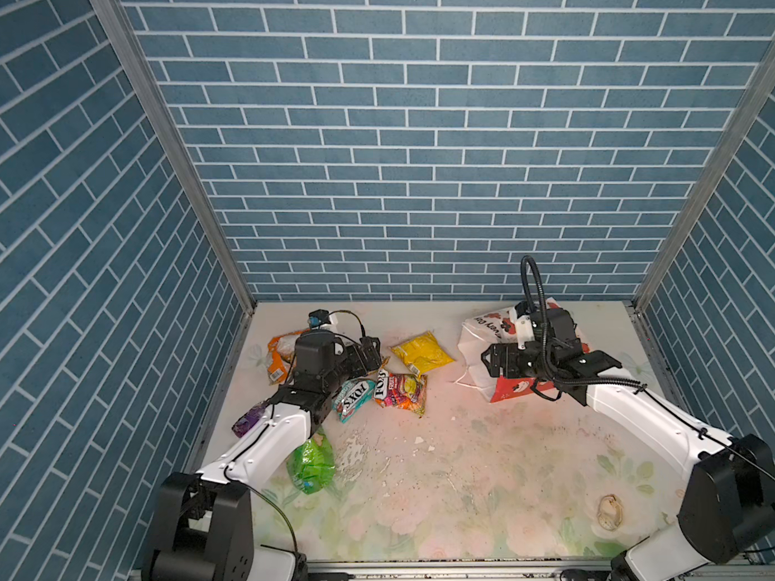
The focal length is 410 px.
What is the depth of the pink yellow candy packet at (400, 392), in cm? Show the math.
Real size ≈ 12.7 cm
Opposite edges: (374, 390), (426, 395)
Size in the image = sqrt((426 - 374)^2 + (395 - 390)^2) = 52 px
Distance = focal length * real size / size in the image = 410 * 12.7 / 52 = 100.1 cm
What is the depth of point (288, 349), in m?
1.07
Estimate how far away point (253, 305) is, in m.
1.28
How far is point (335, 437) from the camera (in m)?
0.96
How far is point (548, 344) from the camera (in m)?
0.67
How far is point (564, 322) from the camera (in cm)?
66.6
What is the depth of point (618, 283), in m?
1.24
